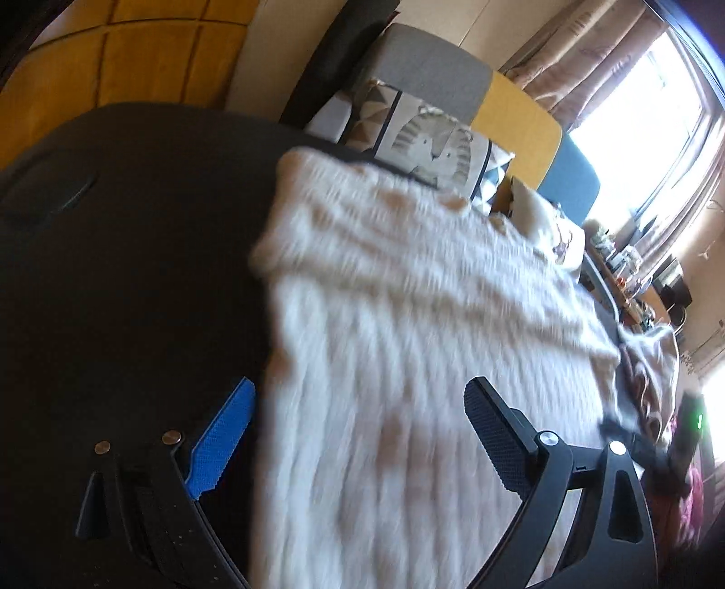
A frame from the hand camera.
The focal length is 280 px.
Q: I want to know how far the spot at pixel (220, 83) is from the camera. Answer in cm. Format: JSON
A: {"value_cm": 72.9}
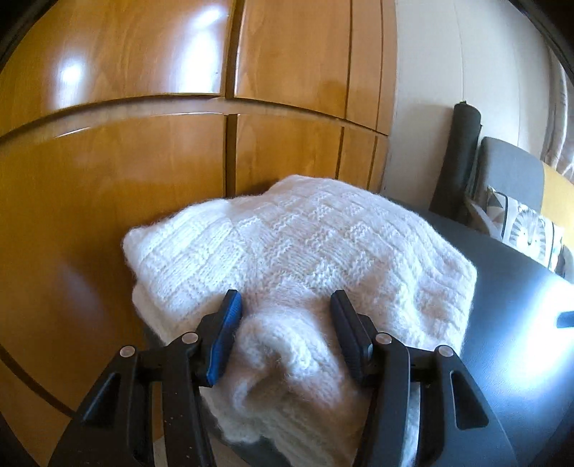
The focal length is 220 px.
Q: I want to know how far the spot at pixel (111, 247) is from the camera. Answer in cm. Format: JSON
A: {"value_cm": 15.4}
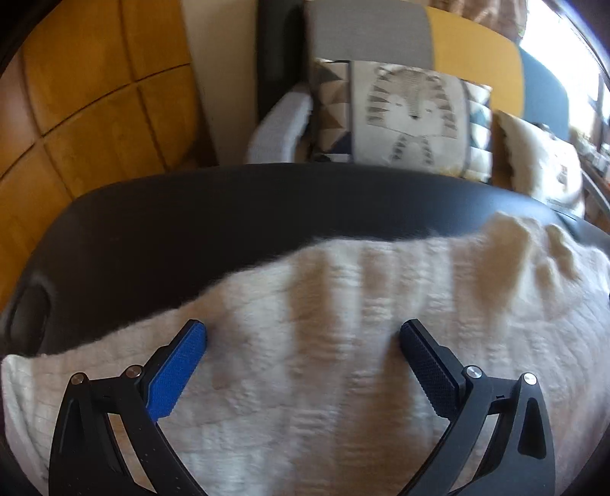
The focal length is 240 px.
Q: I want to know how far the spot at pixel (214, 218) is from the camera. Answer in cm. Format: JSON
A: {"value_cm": 18.7}
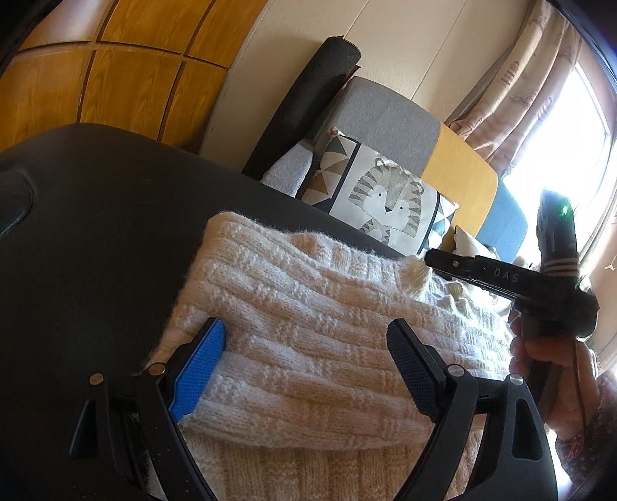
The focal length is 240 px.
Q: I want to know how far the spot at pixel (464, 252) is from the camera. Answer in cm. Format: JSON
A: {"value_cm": 73.0}
